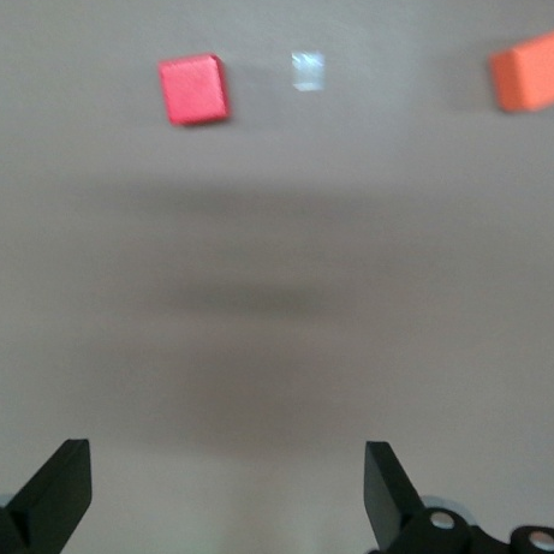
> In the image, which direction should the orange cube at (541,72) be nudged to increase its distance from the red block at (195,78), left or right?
right
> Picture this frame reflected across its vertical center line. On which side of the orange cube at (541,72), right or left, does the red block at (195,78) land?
right
